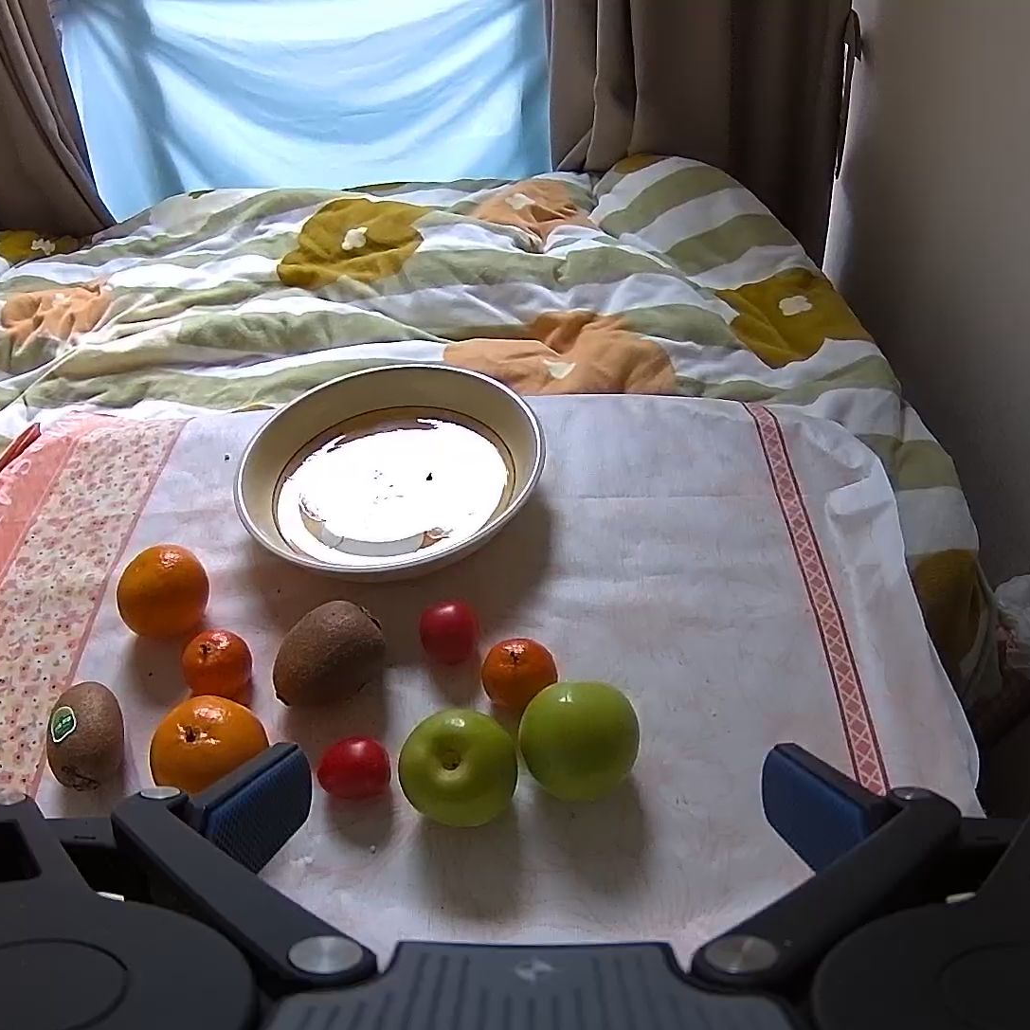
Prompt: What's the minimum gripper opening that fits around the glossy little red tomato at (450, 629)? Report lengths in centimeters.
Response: 3.2 cm

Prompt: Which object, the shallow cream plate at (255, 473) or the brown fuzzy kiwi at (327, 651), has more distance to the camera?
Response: The shallow cream plate

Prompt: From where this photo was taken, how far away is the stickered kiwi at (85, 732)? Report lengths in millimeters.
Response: 308 mm

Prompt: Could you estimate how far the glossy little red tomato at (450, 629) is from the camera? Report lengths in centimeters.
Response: 36.6 cm

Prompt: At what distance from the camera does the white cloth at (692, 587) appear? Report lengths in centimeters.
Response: 40.9 cm

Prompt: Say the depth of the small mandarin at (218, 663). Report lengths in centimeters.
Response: 34.8 cm

